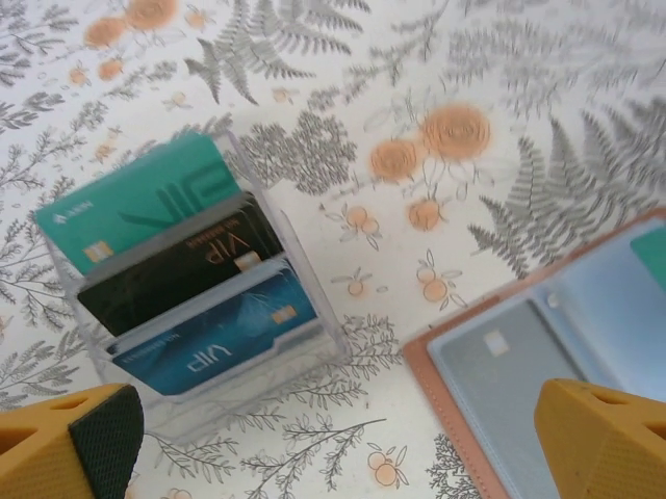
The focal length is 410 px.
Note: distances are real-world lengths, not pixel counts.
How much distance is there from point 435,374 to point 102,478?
16.0cm

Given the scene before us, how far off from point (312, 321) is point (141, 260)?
8.7 cm

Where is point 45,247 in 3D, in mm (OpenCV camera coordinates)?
(-186, -1, 266)

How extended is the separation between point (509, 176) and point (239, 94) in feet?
0.599

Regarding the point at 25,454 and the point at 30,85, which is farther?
the point at 30,85

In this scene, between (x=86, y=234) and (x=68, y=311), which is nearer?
(x=86, y=234)

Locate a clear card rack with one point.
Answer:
(224, 396)

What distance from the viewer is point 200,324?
18.5cm

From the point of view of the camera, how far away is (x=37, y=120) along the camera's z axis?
0.981 ft

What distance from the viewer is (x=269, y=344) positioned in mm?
209

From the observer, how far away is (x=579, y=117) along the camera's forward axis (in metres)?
0.239

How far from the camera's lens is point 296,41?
11.25 inches

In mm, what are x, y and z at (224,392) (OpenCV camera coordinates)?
(-56, 76, 218)

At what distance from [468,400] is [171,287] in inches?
5.96

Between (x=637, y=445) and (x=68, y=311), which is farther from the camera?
(x=68, y=311)

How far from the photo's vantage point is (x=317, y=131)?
0.859 feet

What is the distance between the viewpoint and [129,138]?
0.924ft

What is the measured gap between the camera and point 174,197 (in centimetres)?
19.4
